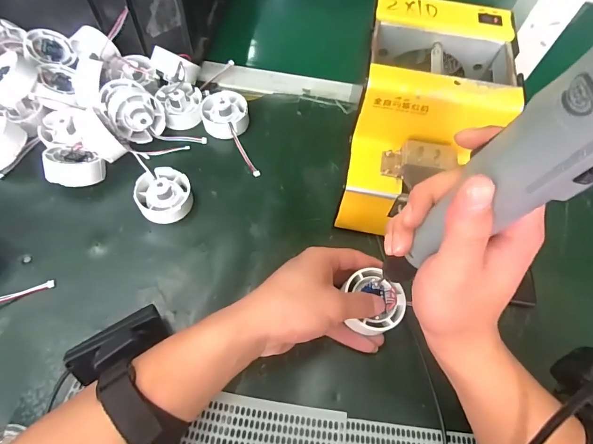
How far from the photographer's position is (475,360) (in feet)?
0.723

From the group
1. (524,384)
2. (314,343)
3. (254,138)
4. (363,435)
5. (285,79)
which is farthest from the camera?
(285,79)

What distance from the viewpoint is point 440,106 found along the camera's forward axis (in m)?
0.295

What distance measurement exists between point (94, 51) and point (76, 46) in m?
0.023

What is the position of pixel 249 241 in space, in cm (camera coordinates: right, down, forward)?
(-4.8, 2.0, 37.5)

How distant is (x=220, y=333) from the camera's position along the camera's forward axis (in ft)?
0.840

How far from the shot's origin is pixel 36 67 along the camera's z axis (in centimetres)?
41.9

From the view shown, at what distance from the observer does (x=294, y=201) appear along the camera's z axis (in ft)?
1.316

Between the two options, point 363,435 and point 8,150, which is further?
point 8,150

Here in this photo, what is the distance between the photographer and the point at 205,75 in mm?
481

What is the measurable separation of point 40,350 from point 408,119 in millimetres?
368

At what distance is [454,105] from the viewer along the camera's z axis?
0.954 ft

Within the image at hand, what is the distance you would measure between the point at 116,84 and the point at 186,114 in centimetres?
8.0

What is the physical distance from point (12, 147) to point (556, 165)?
464 millimetres

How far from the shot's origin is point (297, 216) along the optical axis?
15.55 inches

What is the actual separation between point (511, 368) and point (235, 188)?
0.297 metres

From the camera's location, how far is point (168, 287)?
348 mm

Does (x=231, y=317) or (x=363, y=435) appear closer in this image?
(x=231, y=317)

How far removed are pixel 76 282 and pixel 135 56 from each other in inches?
11.19

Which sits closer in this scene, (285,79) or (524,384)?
(524,384)

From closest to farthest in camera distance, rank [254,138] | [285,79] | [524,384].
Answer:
[524,384] < [254,138] < [285,79]

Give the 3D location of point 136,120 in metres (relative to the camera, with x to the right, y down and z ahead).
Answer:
(-0.171, -0.109, 0.397)

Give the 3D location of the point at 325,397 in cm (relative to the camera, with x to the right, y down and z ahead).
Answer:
(2.5, 14.7, 31.3)
